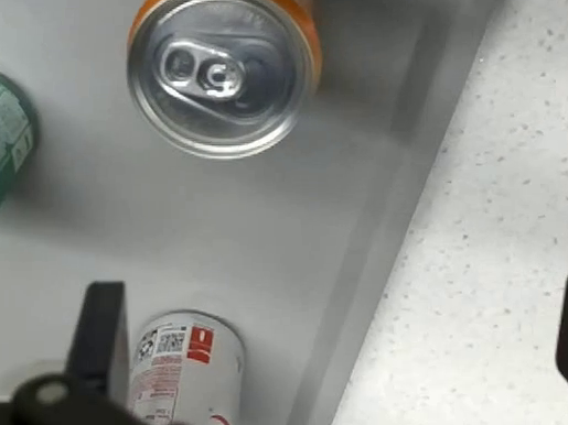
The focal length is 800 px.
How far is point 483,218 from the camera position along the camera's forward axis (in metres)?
0.378

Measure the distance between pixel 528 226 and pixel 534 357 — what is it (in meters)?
0.081

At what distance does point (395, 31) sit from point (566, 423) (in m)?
0.242

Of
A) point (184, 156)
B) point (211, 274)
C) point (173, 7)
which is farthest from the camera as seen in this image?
point (211, 274)

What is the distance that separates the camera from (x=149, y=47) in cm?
22.5

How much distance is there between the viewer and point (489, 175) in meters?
0.366

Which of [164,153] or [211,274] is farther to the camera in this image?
[211,274]

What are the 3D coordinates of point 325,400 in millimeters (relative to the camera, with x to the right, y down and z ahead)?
(21, 99, 427)

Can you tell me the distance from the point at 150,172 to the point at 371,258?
0.356ft

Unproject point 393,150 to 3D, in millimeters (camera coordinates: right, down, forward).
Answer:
(46, -27, 354)

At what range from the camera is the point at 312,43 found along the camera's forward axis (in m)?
0.228

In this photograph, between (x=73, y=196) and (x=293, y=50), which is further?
(x=73, y=196)

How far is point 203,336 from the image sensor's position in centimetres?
39.7

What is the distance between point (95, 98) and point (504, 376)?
0.824 ft

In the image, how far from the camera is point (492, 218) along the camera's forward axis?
14.88 inches

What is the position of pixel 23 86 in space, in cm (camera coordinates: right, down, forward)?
(-11.6, -5.6, 34.7)

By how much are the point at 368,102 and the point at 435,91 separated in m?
0.030

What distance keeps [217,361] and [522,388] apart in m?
0.162

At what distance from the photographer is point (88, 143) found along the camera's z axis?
362 millimetres

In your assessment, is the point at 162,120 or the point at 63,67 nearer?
the point at 162,120

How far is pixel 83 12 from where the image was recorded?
328 mm

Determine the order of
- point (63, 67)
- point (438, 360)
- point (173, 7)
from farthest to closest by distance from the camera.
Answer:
point (438, 360)
point (63, 67)
point (173, 7)

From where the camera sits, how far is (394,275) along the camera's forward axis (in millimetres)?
399
